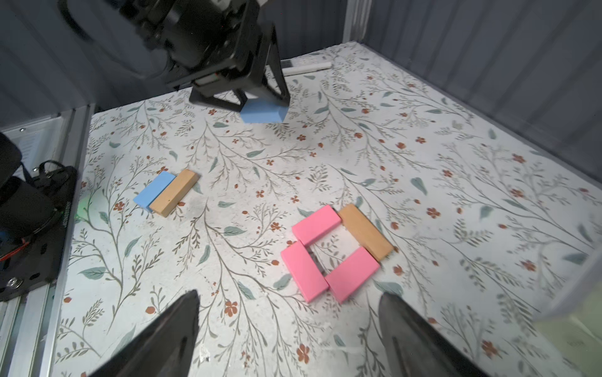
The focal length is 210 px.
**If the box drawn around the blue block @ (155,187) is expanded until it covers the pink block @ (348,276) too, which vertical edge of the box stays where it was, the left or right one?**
left

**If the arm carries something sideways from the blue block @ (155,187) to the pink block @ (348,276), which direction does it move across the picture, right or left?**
right

